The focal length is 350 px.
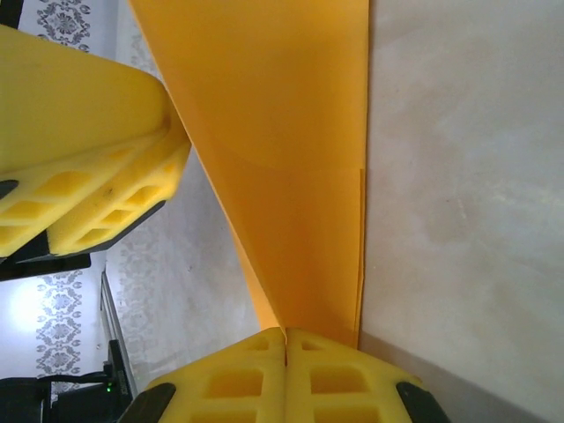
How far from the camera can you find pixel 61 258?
0.13 m

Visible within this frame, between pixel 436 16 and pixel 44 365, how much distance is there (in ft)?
2.65

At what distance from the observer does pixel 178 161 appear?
0.332 feet

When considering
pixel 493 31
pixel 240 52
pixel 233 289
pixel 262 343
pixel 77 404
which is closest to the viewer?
pixel 493 31

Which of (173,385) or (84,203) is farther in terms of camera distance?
(84,203)

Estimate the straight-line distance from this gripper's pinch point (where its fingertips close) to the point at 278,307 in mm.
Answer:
11

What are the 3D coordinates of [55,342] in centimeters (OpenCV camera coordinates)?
(-42.3, 23.7, 64.1)

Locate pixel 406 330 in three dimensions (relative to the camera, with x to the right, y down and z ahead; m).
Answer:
(0.027, 0.025, 0.076)

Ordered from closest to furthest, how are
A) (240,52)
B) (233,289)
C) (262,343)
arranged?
(262,343) < (240,52) < (233,289)

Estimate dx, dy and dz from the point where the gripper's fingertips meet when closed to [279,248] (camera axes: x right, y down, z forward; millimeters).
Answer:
(-1, -26, 8)

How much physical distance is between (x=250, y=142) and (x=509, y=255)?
71 millimetres

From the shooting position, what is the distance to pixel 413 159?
0.246ft

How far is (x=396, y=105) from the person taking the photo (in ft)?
0.26

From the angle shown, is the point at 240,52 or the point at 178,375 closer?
the point at 178,375

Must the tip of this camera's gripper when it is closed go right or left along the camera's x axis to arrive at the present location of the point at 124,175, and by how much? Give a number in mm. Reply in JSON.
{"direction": "left", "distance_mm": 42}

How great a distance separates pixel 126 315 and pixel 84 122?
0.39 metres

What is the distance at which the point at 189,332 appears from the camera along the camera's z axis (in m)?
0.20

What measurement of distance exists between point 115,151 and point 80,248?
0.169 ft

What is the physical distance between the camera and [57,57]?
7.5cm

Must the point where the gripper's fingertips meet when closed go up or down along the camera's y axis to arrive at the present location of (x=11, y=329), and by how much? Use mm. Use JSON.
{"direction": "down", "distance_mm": 164}

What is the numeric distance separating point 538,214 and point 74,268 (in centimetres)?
15.4

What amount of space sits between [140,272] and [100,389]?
0.16 m

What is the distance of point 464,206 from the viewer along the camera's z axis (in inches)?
2.57

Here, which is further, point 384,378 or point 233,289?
point 233,289

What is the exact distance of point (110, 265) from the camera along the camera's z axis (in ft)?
1.79

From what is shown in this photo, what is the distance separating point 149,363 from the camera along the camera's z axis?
30.0 cm

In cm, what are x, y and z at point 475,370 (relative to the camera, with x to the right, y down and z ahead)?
(3.6, 2.9, 6.3)
